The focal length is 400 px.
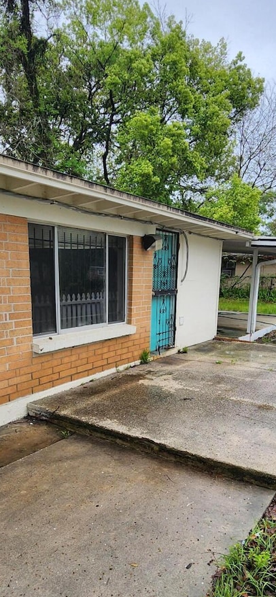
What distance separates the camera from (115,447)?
3551 mm

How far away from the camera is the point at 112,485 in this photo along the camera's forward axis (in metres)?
2.83

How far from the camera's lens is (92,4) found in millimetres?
17569

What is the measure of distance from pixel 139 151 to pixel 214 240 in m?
8.74

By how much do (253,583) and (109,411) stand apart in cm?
242

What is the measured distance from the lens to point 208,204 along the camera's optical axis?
53.9 ft

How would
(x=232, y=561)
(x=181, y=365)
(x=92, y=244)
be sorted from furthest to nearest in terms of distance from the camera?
(x=181, y=365), (x=92, y=244), (x=232, y=561)

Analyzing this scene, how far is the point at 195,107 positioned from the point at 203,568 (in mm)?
17486

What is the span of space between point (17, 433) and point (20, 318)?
119 centimetres

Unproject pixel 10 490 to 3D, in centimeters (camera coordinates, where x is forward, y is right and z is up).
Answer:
(276, -94, -142)

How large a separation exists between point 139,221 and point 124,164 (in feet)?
37.3

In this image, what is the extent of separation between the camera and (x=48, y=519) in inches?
94.5

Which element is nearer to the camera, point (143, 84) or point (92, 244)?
point (92, 244)

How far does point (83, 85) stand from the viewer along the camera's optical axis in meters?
17.0

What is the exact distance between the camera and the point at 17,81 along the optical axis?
14.4m

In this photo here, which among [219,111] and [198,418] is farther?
[219,111]

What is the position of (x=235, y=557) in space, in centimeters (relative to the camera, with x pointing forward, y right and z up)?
(204, 54, -144)

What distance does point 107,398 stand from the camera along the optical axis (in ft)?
15.1

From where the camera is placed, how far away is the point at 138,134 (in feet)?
50.0

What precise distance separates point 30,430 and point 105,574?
2.26 m

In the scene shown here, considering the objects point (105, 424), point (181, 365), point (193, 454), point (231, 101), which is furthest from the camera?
point (231, 101)

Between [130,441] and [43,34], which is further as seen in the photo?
[43,34]

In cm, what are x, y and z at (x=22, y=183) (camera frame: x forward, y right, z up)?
(399, -109, 104)
